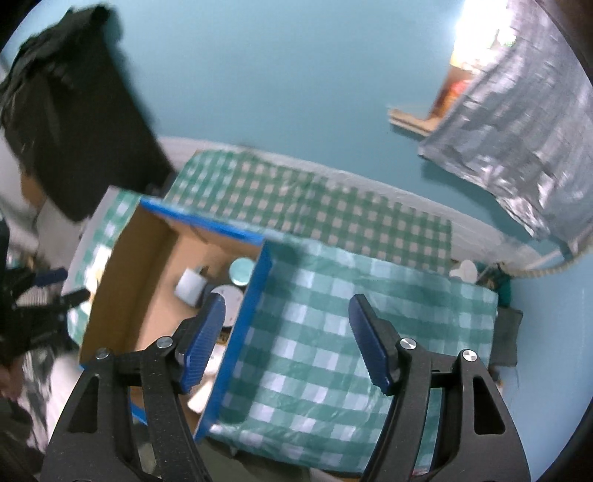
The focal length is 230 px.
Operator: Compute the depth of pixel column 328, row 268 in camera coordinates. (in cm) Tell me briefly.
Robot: Pixel column 328, row 268 is at a depth of 37.9 centimetres.
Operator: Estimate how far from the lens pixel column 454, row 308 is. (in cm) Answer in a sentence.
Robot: Pixel column 454, row 308 has a depth from the camera of 33.4 centimetres.
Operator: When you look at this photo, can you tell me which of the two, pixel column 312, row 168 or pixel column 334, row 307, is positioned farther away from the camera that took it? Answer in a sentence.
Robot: As for pixel column 312, row 168 and pixel column 334, row 307, the farther away is pixel column 312, row 168.
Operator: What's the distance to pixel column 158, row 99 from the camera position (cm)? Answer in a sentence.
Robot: Looking through the camera, pixel column 158, row 99 is about 69.5 centimetres away.
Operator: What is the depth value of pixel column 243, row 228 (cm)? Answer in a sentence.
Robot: The z-distance from the camera to pixel column 243, row 228 is 40.6 centimetres.
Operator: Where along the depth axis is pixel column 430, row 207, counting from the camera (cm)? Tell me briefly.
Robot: The scene depth at pixel column 430, row 207 is 75.5 centimetres.
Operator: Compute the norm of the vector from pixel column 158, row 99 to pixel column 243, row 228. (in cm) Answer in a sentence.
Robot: The 3D distance between pixel column 158, row 99 and pixel column 243, row 228 comes to 76.5 centimetres.
